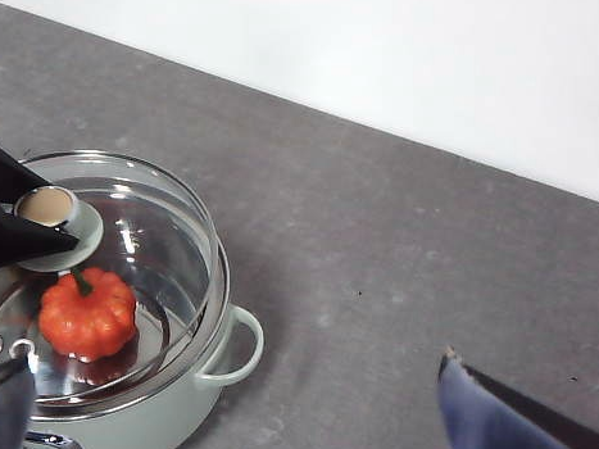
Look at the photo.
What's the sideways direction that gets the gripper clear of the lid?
Right

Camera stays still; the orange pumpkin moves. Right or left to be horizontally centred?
Right

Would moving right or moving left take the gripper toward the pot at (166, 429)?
Left

